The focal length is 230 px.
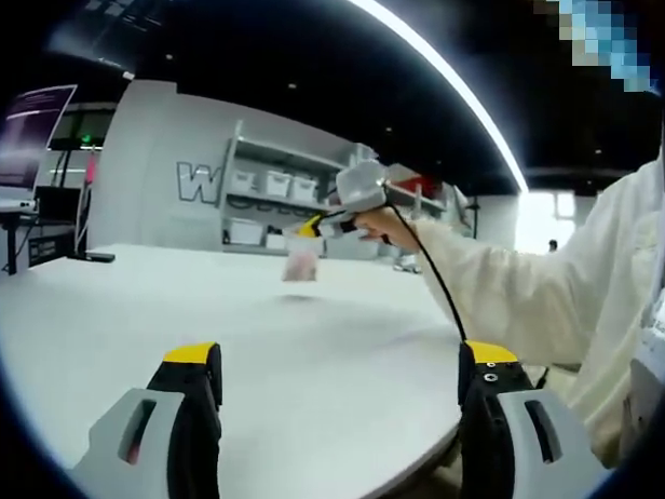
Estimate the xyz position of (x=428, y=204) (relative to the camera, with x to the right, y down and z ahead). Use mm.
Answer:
(1879, -879, 4181)

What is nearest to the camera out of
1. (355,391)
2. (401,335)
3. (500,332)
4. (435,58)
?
(355,391)

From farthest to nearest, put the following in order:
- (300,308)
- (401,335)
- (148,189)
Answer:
(148,189), (300,308), (401,335)

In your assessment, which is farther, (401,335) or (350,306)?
(350,306)

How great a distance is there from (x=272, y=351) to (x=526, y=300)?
0.30 meters

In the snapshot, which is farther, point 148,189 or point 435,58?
point 148,189

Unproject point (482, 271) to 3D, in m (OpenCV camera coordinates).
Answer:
(0.195, 0.030, 0.252)

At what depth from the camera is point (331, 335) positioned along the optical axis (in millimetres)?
292

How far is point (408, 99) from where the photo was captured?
2.44m

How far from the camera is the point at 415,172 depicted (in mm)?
4546

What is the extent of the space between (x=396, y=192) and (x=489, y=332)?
11.575 ft

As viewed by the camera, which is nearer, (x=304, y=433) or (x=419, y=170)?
(x=304, y=433)

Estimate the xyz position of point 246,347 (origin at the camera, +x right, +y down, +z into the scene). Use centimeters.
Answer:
(-9.4, 10.7, 22.2)

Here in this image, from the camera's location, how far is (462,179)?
4.48 m

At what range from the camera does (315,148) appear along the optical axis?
10.810 feet

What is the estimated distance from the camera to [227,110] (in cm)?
242.1

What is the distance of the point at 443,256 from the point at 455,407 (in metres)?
0.21

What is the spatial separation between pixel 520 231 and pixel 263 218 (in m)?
4.77

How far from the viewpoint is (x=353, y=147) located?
10.234ft

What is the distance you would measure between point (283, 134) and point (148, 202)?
2.06 metres

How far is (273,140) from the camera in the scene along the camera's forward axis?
288.6 cm

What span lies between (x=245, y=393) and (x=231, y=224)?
98.42 inches

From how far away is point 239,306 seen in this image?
0.35 meters
